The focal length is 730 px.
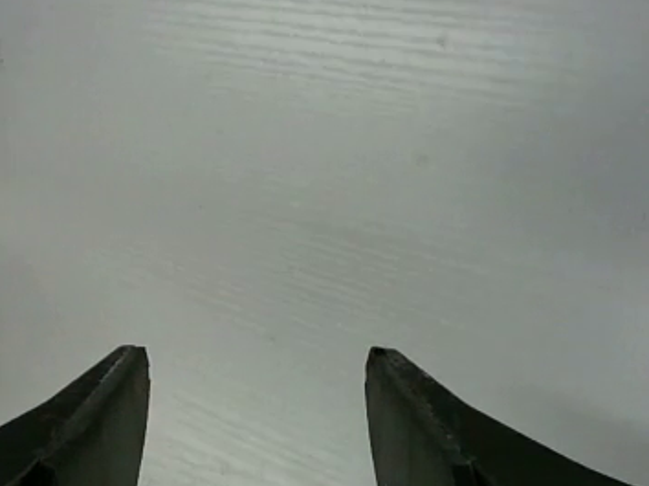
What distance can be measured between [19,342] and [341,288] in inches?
5.98

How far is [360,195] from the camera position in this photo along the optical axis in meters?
0.250

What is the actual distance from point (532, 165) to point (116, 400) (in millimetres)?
158

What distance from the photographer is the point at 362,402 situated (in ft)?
0.823

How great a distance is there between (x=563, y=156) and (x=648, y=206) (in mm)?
28

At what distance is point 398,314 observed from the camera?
0.246 m

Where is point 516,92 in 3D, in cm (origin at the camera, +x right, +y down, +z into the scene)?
(5.9, -4.7, 23.2)

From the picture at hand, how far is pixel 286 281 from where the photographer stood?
26.0cm

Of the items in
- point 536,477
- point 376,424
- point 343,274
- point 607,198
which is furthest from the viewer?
point 343,274

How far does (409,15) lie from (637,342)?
12.4 cm

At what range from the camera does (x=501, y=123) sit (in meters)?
0.233

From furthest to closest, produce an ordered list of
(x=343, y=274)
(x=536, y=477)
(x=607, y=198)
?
(x=343, y=274)
(x=607, y=198)
(x=536, y=477)

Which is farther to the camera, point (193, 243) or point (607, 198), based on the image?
point (193, 243)

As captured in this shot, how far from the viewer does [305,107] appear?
0.256 metres

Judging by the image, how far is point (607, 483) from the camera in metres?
0.081

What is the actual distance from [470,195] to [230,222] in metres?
0.087

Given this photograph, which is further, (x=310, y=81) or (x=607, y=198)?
(x=310, y=81)

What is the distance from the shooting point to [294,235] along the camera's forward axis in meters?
0.259

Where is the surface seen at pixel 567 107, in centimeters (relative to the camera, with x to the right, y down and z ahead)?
(7.3, -4.1, 22.6)

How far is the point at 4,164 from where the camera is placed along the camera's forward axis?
306mm

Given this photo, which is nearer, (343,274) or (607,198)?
(607,198)

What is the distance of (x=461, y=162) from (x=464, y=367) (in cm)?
6.6

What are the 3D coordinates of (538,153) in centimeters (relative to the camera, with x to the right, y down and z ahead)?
(6.5, -2.7, 23.0)
